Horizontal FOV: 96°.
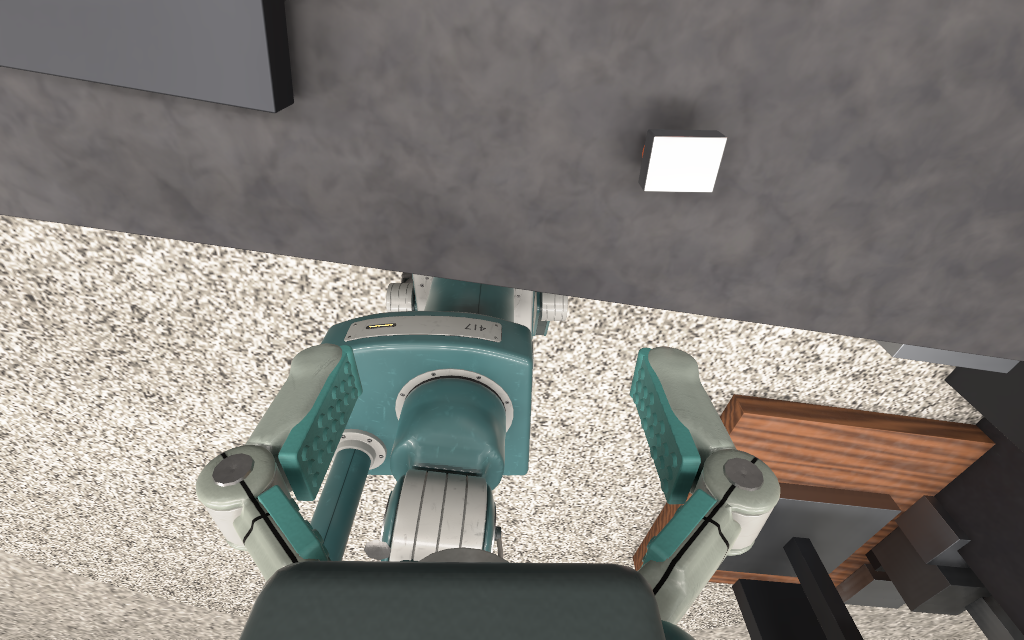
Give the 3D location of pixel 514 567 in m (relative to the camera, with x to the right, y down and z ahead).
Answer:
(0.000, 0.020, 0.037)

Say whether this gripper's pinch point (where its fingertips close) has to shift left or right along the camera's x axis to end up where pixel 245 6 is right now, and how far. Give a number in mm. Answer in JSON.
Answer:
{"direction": "left", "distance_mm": 184}

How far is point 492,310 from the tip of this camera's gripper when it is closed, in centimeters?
66.1

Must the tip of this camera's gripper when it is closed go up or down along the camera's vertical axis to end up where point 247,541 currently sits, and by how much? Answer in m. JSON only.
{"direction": "down", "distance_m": 0.025}

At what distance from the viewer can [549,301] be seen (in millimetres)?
1076

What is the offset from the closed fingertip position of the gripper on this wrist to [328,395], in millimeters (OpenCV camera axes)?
(-36, 4, -18)

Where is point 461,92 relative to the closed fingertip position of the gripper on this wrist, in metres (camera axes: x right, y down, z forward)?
(-0.040, -0.210, 0.285)

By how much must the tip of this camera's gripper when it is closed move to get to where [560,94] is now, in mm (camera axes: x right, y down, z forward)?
(46, -209, 286)

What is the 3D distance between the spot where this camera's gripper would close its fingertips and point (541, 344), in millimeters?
1543

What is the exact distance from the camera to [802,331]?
1622 mm

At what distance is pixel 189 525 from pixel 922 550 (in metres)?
3.40

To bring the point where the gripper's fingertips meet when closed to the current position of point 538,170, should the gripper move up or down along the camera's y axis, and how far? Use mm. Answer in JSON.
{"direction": "up", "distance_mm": 155}

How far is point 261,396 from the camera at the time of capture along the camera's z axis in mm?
1809

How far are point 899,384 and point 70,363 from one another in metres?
3.11

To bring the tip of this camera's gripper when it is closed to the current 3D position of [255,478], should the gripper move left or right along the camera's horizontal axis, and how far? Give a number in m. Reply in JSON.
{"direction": "left", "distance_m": 0.041}

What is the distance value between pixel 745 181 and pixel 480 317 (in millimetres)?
357

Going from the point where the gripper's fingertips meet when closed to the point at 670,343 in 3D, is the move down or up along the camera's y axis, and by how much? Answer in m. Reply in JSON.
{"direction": "down", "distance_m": 0.072}

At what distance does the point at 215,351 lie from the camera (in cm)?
167.7

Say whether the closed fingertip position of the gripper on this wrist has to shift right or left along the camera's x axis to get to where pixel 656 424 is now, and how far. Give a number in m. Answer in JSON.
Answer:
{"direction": "right", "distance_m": 0.036}

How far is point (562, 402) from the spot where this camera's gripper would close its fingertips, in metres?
1.75
